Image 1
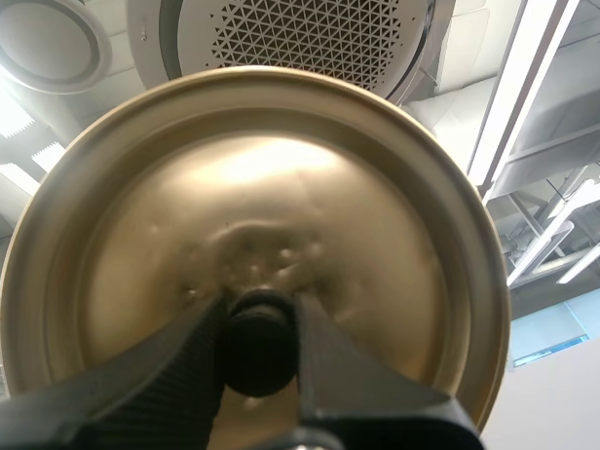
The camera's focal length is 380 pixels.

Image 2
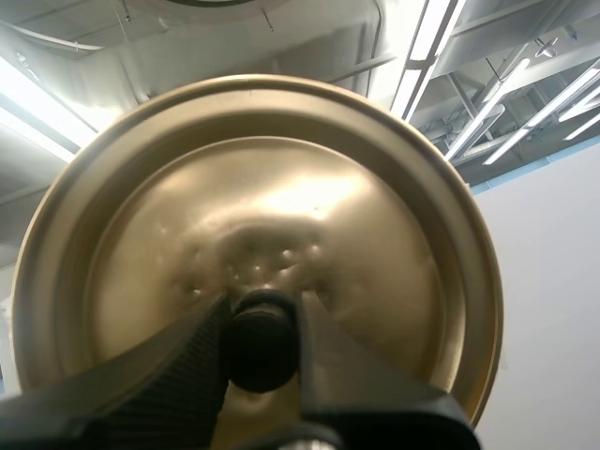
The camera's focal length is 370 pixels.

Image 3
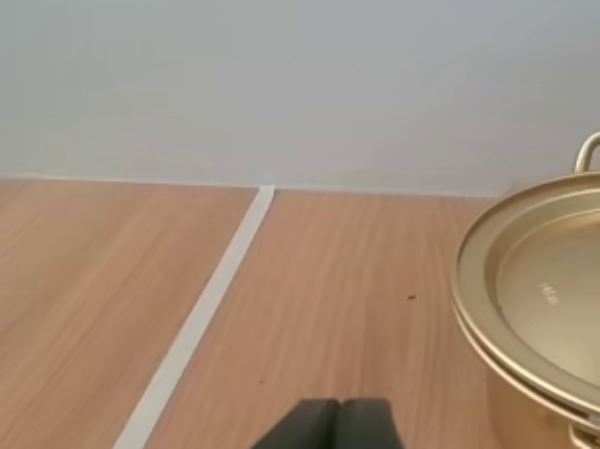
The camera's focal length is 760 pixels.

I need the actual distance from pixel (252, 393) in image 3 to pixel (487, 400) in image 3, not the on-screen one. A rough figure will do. 0.1 metres.
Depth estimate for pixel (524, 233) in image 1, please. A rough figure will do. 4.9 metres.
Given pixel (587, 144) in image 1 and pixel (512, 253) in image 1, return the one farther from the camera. Pixel (512, 253) in image 1.
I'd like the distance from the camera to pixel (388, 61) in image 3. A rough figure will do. 0.5 metres.
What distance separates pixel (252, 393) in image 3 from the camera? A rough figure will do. 0.3 metres.
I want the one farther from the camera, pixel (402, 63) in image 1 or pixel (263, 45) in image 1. Pixel (402, 63) in image 1.
